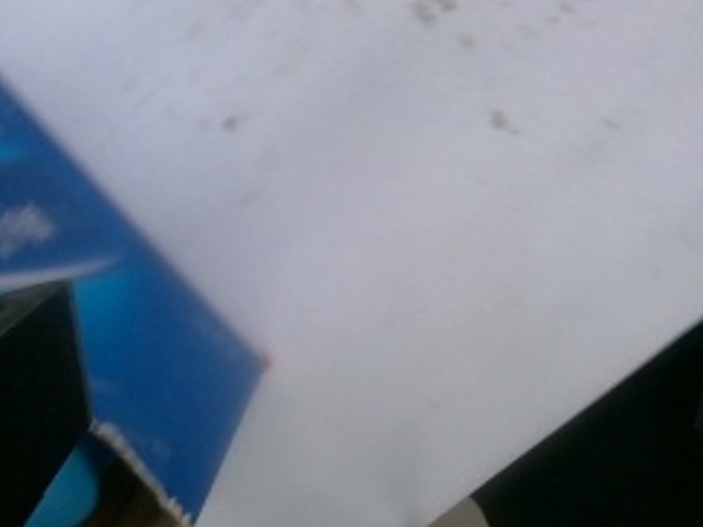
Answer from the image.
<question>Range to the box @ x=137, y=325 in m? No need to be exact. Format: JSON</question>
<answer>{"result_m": 0.27}</answer>
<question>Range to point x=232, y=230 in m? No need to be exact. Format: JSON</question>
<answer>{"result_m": 0.35}</answer>
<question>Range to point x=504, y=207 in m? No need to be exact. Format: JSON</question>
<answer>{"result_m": 0.35}</answer>
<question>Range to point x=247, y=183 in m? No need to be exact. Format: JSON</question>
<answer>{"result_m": 0.35}</answer>
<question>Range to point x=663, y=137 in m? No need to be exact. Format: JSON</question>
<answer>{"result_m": 0.34}</answer>
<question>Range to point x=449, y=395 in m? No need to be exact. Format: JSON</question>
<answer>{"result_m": 0.37}</answer>
